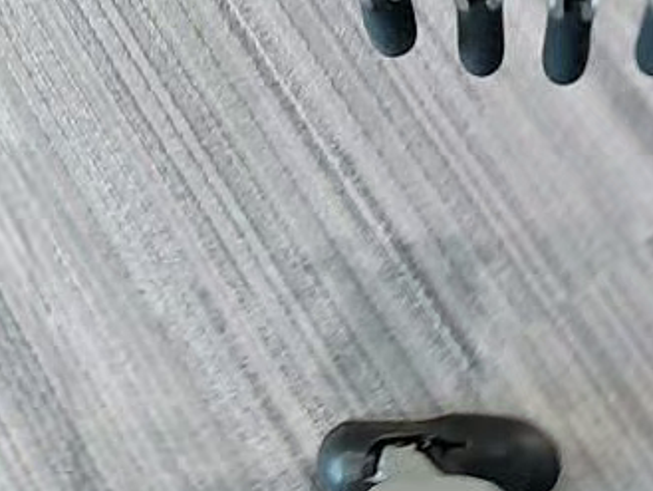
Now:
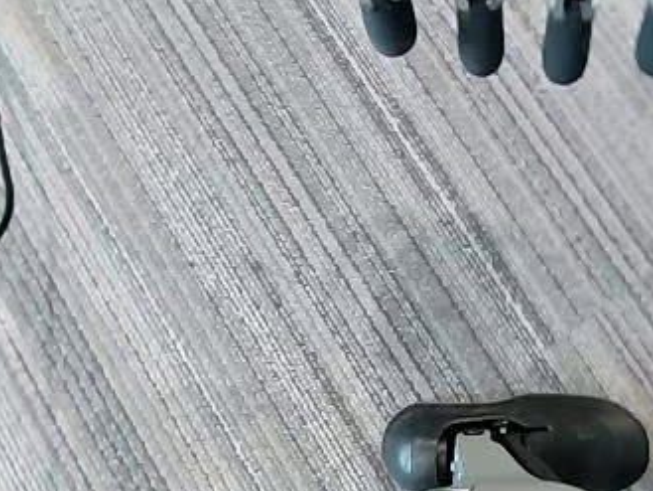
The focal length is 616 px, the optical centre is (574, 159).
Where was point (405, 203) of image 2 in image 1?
[344, 236]
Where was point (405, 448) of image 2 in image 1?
[336, 461]
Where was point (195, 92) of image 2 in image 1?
[147, 131]
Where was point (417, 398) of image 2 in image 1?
[350, 415]
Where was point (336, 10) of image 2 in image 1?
[284, 58]
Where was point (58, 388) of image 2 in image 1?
[12, 407]
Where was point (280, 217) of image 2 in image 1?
[226, 248]
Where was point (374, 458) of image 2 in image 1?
[309, 471]
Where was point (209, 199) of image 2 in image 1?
[159, 232]
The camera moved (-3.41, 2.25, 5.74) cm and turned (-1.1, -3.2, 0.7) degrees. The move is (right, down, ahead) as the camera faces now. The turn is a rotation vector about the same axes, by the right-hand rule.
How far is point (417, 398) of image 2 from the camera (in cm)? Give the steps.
Same point in image 1: (350, 415)
Lens distortion: small
With the camera's turn undone = (350, 415) rotated by (1.1, 3.2, -0.7) degrees = (393, 399)
Disparity in x = 393 - 417 = -24 px
Pixels from centre = 393 - 574 = -181 px
Depth = (focal length · move right - pixels from centre · move ahead) / disparity = (616 · (-3.41) - (-181) · 5.74) / (-24) = (-2100.56 - (-1038.94)) / (-24) = -1061.62 / (-24) = 44.2 cm
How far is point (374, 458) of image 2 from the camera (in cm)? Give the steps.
Same point in image 1: (309, 471)
Lens distortion: small
With the camera's turn undone = (309, 471) rotated by (1.1, 3.2, -0.7) degrees = (355, 453)
Disparity in x = 355 - 374 = -19 px
Pixels from centre = 355 - 574 = -219 px
Depth = (focal length · move right - pixels from centre · move ahead) / disparity = (616 · (-3.41) - (-219) · 5.74) / (-19) = (-2100.56 - (-1257.06)) / (-19) = -843.5 / (-19) = 44.4 cm
